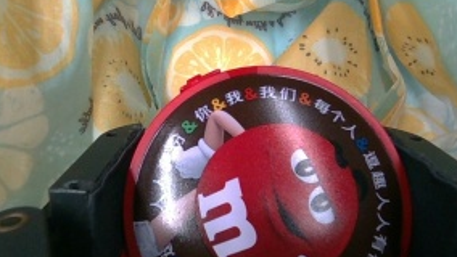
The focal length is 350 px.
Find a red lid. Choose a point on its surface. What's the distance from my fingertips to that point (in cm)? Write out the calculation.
Where the fingertips would meet: at (250, 140), depth ~ 11.2 cm
Red lid: at (267, 204), depth ~ 7.3 cm
Ahead = object depth - fingertip depth = 7.3 - 11.2 = -3.9 cm
Right of the fingertips ~ 0.0 cm
Down from the fingertips ~ 1.1 cm
Straight-line distance = sqrt(ahead**2 + right**2 + down**2) = sqrt((-3.9)**2 + 0.0**2 + 1.1**2) = 4.1 cm
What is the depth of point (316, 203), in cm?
7.3
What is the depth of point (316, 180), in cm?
7.4
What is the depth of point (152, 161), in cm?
7.5
